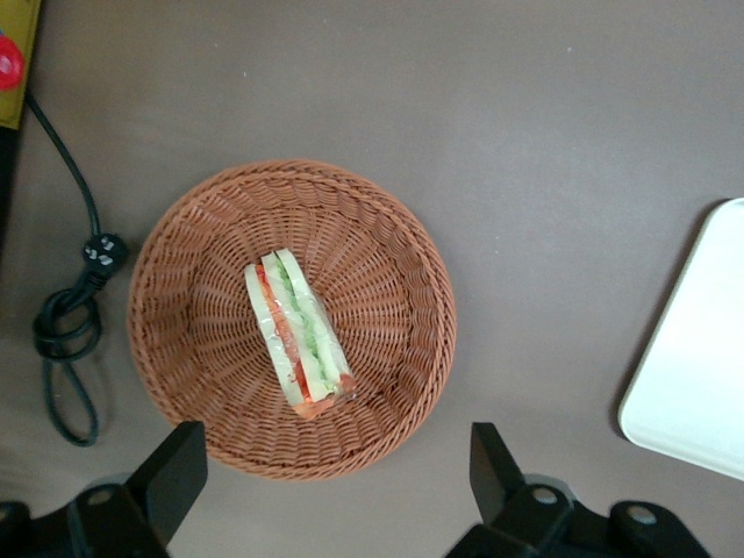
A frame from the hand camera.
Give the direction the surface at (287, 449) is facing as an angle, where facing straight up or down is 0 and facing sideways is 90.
58 degrees
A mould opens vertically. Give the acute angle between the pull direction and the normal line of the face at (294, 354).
42 degrees
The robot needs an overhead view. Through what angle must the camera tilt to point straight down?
8 degrees
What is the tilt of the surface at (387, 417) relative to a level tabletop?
61 degrees
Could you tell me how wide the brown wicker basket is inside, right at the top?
10.8 inches
